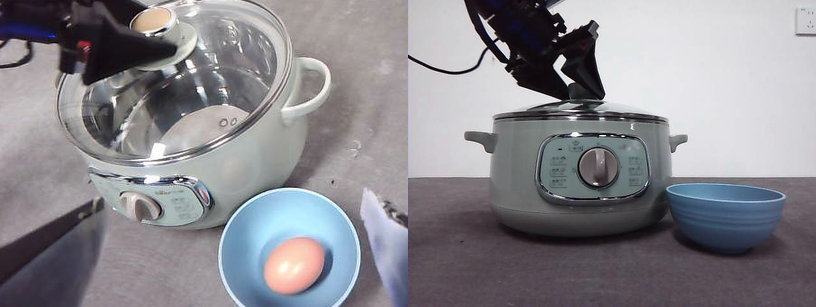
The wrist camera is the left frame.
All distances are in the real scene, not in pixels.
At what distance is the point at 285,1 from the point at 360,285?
46.4cm

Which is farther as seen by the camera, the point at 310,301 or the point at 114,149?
the point at 114,149

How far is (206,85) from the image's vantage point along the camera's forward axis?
0.501 meters

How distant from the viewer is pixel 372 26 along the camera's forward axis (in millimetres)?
560

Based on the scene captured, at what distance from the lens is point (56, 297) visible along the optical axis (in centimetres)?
9.9

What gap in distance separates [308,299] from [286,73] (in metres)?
0.200

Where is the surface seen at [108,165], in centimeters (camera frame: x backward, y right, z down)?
(-36.4, -8.3, 1.0)

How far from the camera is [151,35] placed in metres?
0.354

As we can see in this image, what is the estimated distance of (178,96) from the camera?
1.642 feet

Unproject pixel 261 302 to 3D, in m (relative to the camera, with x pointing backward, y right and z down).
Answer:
(-0.359, 0.050, 0.128)

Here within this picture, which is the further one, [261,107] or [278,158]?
[278,158]

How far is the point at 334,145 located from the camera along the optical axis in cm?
46.0

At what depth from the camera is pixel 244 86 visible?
485 mm

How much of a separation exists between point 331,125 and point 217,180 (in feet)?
0.632

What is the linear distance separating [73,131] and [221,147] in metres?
0.151

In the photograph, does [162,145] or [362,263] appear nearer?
[362,263]

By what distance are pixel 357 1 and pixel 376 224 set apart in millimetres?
580

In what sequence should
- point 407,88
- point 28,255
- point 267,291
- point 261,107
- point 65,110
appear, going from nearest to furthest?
point 28,255 → point 261,107 → point 267,291 → point 65,110 → point 407,88

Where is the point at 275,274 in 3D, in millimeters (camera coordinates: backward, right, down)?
(-361, 63, 106)

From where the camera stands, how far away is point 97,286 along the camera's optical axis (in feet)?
1.450

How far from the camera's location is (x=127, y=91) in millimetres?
472

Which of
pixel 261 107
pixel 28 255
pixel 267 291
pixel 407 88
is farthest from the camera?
pixel 407 88

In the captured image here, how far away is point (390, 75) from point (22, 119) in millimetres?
540
